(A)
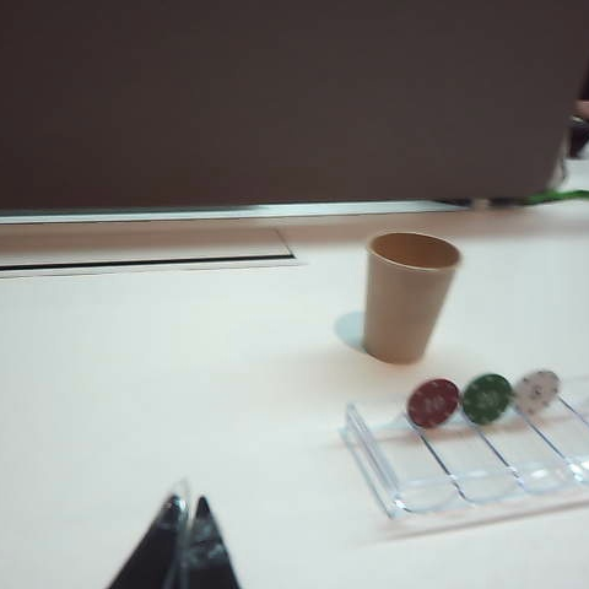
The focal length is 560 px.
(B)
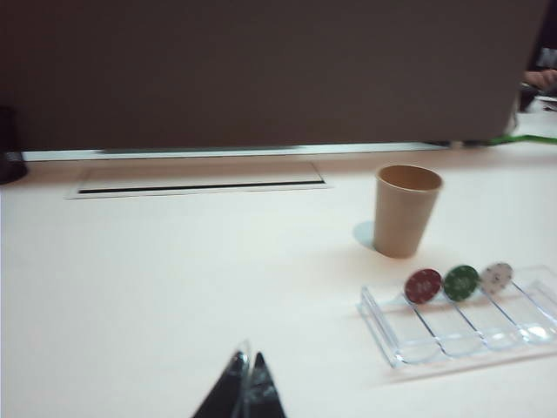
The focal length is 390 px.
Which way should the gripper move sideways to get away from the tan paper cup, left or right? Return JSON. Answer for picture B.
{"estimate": "left"}

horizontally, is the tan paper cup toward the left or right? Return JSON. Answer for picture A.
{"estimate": "right"}

